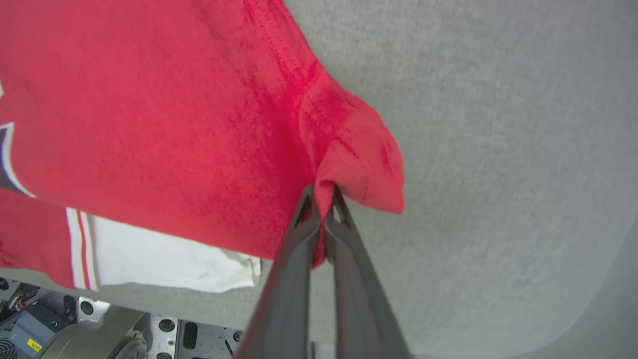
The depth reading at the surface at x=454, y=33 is 14.0 centimetres.
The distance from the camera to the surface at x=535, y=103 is 15.5 centimetres.
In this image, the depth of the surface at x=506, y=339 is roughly 19.7 centimetres.
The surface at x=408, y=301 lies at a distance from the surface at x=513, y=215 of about 9.8 centimetres.
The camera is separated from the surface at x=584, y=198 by 17.1 centimetres.
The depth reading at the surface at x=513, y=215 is 17.0 centimetres.
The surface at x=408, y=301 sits 18.1 centimetres from the camera.
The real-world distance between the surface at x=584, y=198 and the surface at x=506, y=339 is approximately 13.1 centimetres.
